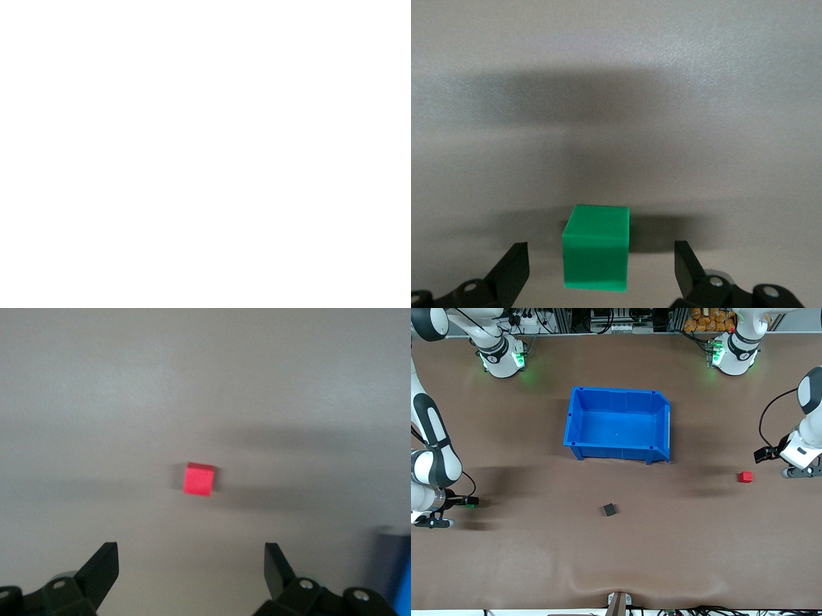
From the fingertips, the distance to the red cube located at [198, 479] comes to 151 mm.
